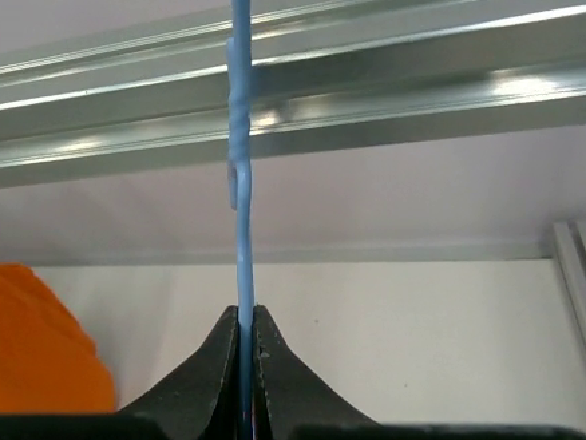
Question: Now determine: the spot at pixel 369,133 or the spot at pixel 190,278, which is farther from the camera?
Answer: the spot at pixel 190,278

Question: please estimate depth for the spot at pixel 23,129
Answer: 14.6 cm

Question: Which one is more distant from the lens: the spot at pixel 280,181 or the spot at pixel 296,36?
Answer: the spot at pixel 280,181

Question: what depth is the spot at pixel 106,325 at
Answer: 71.8 cm

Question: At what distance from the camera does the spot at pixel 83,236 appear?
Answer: 77.8 cm

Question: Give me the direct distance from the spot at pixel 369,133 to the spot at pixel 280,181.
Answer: 50.3 cm

